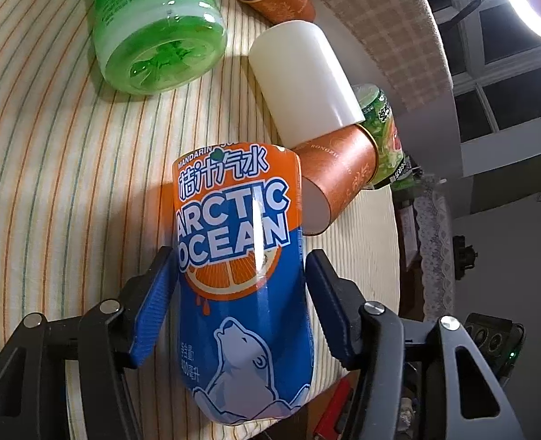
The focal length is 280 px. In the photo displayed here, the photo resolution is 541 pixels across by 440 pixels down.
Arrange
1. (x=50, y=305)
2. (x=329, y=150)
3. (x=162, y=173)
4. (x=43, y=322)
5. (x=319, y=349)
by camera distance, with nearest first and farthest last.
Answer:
(x=43, y=322) < (x=50, y=305) < (x=162, y=173) < (x=329, y=150) < (x=319, y=349)

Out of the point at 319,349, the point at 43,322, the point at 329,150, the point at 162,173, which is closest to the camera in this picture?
the point at 43,322

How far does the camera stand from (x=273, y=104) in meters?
0.205

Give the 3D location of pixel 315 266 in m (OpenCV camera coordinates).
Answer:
(0.019, 0.019, 0.113)

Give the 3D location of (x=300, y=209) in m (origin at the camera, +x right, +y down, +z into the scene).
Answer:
(0.013, -0.004, 0.120)

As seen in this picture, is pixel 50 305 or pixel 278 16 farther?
pixel 278 16

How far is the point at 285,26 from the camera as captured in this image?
17.3cm

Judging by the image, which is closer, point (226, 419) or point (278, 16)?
point (226, 419)

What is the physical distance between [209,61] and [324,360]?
0.266 metres

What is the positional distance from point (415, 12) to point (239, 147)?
1.215 feet

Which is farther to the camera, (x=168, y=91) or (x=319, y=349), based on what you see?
(x=319, y=349)

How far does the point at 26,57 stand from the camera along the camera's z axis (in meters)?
0.076

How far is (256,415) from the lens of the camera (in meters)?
0.093

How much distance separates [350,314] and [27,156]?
142mm

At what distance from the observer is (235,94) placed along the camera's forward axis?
0.196 metres

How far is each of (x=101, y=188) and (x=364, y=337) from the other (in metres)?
0.125

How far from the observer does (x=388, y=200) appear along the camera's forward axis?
473mm

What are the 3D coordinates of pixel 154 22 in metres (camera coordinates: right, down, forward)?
(-0.043, -0.076, 0.079)

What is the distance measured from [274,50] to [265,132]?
6.8 cm

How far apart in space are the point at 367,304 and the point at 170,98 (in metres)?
0.152

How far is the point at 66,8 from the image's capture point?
8.9cm

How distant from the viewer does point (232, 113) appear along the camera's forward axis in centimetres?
19.0

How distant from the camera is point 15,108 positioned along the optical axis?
0.076 m
